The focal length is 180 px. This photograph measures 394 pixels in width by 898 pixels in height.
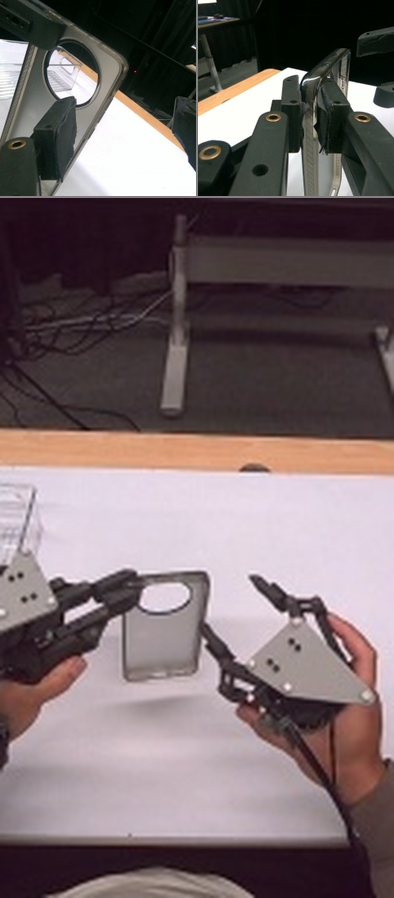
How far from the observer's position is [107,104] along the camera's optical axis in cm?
12.2

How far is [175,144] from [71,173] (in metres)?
0.325

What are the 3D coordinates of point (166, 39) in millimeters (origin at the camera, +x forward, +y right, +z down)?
(1965, 785, -664)

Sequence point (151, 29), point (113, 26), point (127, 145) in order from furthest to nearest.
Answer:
point (151, 29) > point (113, 26) > point (127, 145)

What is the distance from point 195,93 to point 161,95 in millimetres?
528

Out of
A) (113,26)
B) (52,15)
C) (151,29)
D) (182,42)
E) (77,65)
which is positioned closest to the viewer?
(52,15)

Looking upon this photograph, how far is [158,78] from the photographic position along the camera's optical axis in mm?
2053

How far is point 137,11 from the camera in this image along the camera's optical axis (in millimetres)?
1434

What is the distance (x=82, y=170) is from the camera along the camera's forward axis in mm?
270

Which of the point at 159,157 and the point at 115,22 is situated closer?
the point at 159,157

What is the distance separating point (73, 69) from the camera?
0.438 meters

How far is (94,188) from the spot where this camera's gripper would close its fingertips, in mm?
189

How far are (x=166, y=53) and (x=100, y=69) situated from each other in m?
2.094

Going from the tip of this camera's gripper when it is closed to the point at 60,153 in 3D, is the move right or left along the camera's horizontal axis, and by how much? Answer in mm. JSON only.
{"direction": "left", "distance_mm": 31}

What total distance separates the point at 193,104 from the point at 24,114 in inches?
5.28

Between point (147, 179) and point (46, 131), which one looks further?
point (147, 179)

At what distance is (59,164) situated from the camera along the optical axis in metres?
0.072

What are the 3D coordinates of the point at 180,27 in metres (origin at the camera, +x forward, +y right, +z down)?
(1.849, 0.893, -0.761)

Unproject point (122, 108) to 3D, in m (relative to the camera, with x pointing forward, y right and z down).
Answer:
(0.482, 0.069, 0.028)

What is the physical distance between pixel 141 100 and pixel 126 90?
2.114ft

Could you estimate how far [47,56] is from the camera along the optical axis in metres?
0.144

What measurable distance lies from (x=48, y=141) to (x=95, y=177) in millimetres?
228

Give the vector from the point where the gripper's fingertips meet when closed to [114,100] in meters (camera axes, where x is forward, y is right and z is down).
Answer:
(0.392, 0.032, -0.001)

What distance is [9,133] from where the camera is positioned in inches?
6.64

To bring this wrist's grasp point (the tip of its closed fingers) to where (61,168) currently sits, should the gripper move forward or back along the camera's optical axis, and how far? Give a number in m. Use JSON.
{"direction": "back", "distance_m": 0.036}

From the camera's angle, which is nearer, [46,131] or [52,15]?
[46,131]

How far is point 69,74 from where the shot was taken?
439 millimetres
